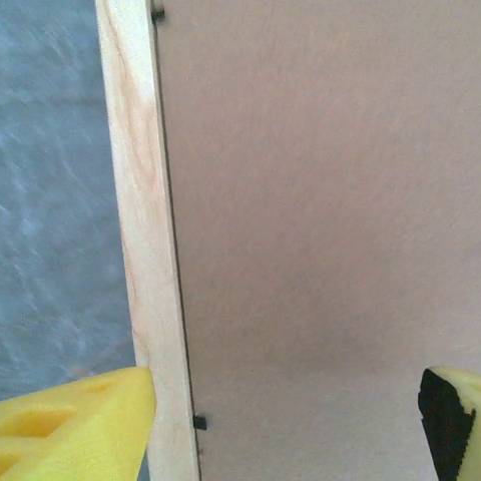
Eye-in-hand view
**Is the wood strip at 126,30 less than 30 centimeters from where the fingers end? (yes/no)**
Yes.

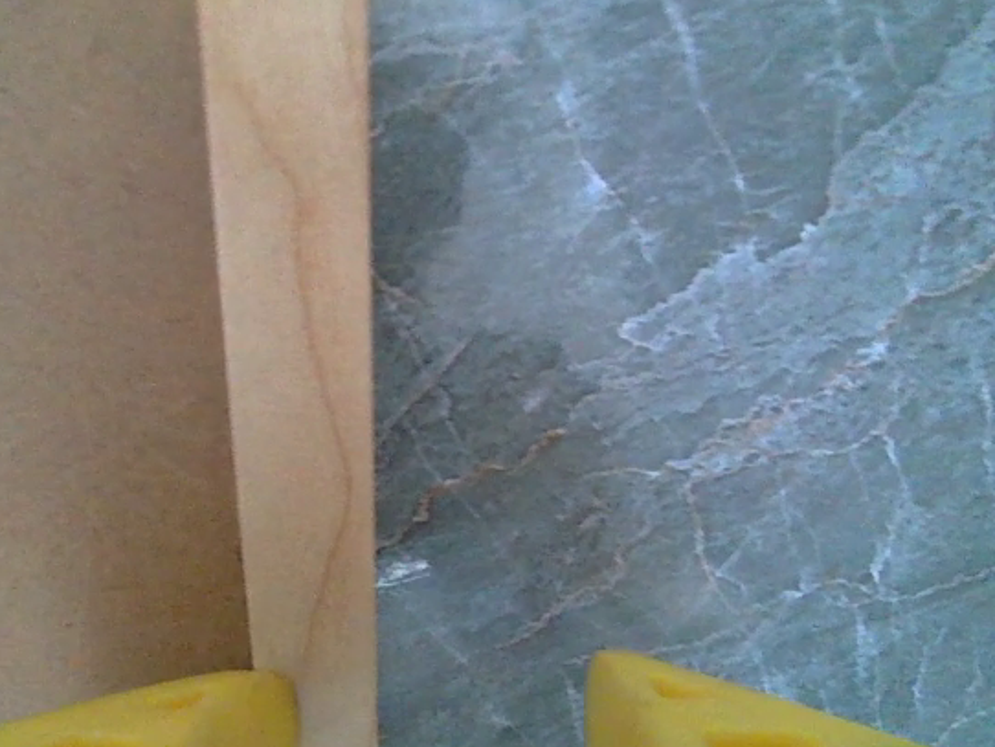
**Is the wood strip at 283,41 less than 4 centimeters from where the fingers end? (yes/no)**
No.

